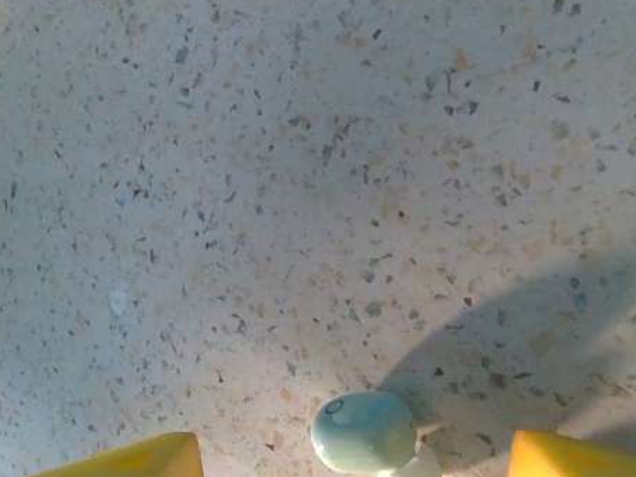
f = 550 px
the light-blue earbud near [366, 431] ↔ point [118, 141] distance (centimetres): 11
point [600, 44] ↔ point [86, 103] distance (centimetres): 14
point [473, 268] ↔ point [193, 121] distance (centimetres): 8
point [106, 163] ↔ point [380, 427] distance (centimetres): 11
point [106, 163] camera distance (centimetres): 17
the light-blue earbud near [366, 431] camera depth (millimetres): 102
